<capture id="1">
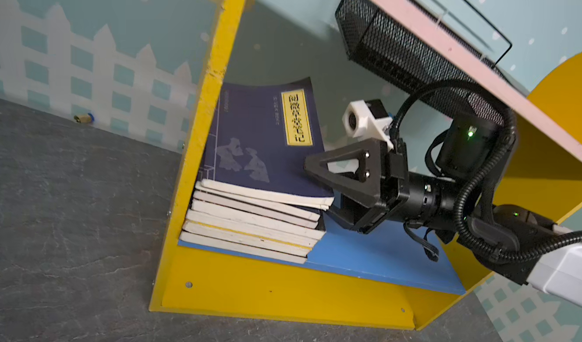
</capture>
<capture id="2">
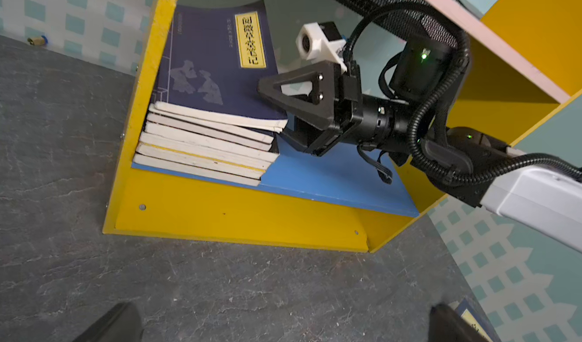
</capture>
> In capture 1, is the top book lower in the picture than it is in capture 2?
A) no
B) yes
B)
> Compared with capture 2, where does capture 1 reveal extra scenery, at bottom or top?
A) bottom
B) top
B)
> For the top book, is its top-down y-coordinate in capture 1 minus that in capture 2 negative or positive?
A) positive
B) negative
A)
